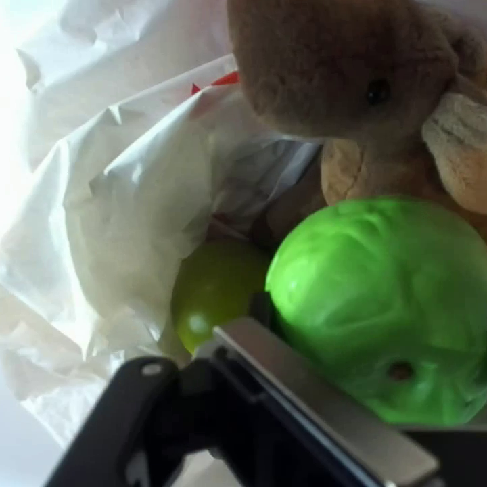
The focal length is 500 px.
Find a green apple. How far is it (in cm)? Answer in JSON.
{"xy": [224, 269], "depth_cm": 23.6}
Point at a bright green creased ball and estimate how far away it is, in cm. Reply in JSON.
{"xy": [386, 286], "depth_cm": 12.8}
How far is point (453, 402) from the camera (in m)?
0.136
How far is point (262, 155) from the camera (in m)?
0.235
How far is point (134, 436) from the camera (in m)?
0.085
